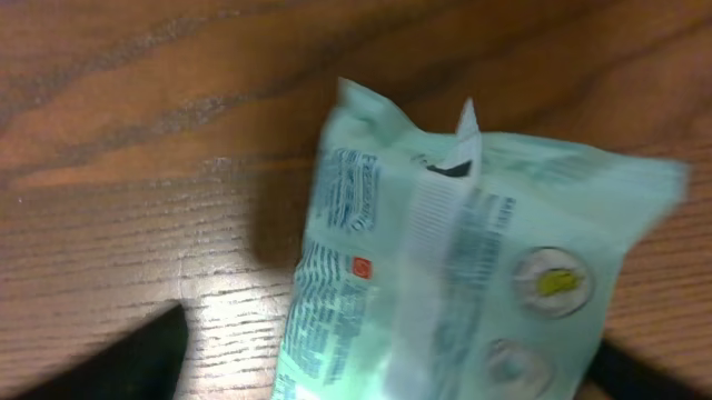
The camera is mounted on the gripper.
Q1. From the jaws, how far left or right is the wipes pack @ <493, 323>? Report lengths in centimetres. Answer in a sentence.
A1. The sideways correction needed to align the end effector with the wipes pack @ <493, 323> is 3.0 cm to the right.

Q2. I'd like the distance from the camera to the wipes pack @ <493, 323>. Report lengths in centimetres. Answer in a sentence.
A2. The depth of the wipes pack @ <493, 323> is 7.6 cm.

Q3. In image space from the wrist cam, does the gripper go up or down toward the wipes pack @ <493, 323>? Answer in a sentence.
A3. To point straight at the wipes pack @ <493, 323>, the robot's hand shifts in its camera picture up.

